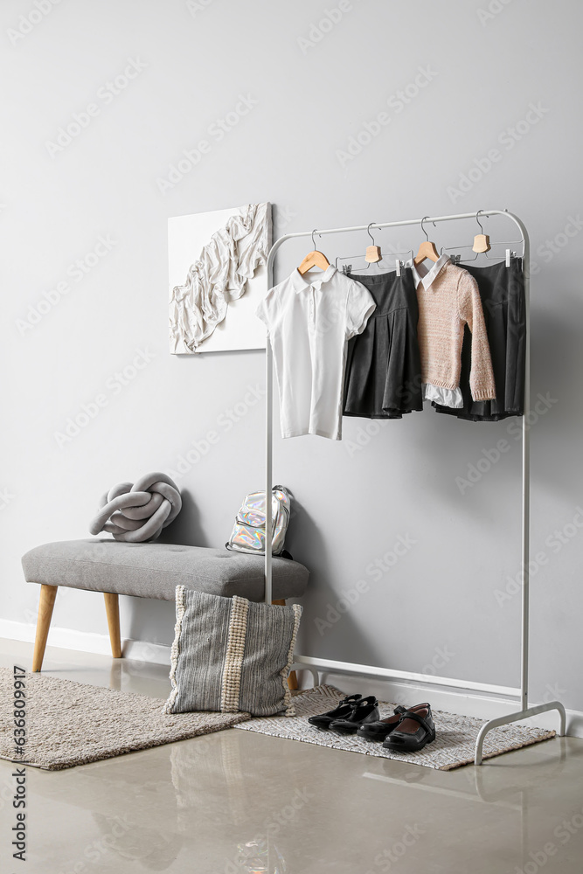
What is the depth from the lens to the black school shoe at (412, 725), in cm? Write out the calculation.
Opposite edges: (385, 738), (435, 738)
True size across the view ≈ 13.9 cm
Apparent size = 435 - 385 = 50 px
Focal length ≈ 900 px
Distance from the camera = focal length · true size / apparent size = 900 · 13.9 / 50 = 250.2 cm
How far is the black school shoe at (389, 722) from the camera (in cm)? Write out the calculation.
Opposite edges: (362, 736), (413, 709)
True size across the view ≈ 16.6 cm
Apparent size = √((413 - 362)² + (736 - 709)²) = 58 px
Distance from the camera = focal length · true size / apparent size = 900 · 16.6 / 58 = 257.6 cm
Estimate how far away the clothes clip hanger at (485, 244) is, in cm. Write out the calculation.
Opposite edges: (436, 220), (530, 246)
True size across the view ≈ 30.2 cm
Apparent size = √((530 - 436)² + (246 - 220)²) = 98 px
Distance from the camera = focal length · true size / apparent size = 900 · 30.2 / 98 = 277.3 cm
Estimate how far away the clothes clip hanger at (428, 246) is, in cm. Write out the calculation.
Opposite edges: (424, 219), (415, 265)
True size across the view ≈ 14.4 cm
Apparent size = √((424 - 415)² + (265 - 219)²) = 47 px
Distance from the camera = focal length · true size / apparent size = 900 · 14.4 / 47 = 275.7 cm
